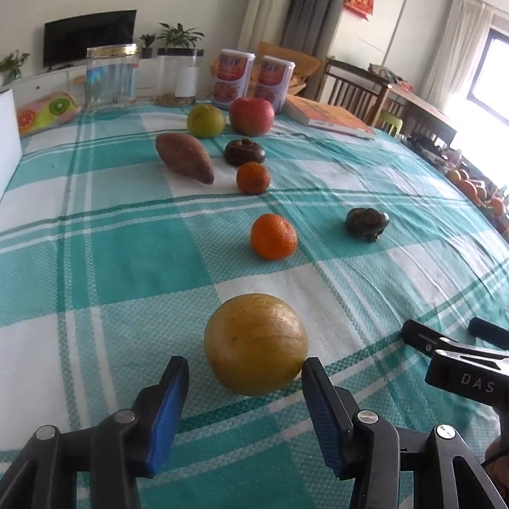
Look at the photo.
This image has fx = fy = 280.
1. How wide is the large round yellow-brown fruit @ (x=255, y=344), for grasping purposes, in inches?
Looks like 1.7 inches.
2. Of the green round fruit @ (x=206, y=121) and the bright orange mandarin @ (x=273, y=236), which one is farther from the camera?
It's the green round fruit.
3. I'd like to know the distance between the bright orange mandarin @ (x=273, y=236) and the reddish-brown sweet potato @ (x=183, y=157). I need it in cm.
The distance is about 12.7 centimetres.
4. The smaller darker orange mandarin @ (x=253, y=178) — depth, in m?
It's roughly 0.239 metres from the lens.
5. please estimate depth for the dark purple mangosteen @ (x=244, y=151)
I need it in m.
The depth is 0.271 metres.
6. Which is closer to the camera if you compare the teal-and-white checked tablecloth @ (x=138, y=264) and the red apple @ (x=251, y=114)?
I'd say the teal-and-white checked tablecloth.
